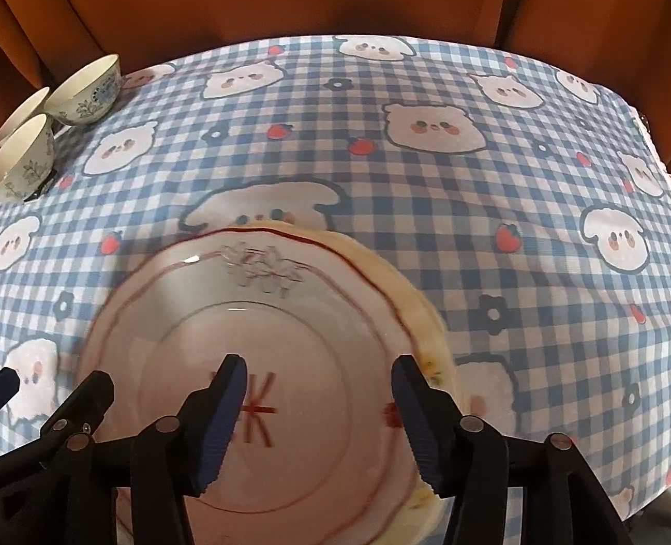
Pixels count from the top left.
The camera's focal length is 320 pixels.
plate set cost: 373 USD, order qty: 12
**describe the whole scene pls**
A black two-finger gripper is over a stack of round decorated plates on a blue and white checked tablecloth printed with cartoon animals, strawberries and flowers. A few small patterned bowls sit at the upper left, and there's a brown-orange backdrop behind the table.

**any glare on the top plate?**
Yes, there are a few small bright reflections on its glossy surface.

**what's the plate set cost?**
373 USD

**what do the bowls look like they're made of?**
They look like glazed ceramic or porcelain.

**Using depth, how far is the spot at 388,325 from the pink plate at 268,319? (in mm)**
61

**Estimate the distance from the camera to the spot at 150,152. (in mm)**
266

**Quick sanity check: the pink plate at 268,319 more than 80 mm out from the camera? Reply YES or NO.**
YES

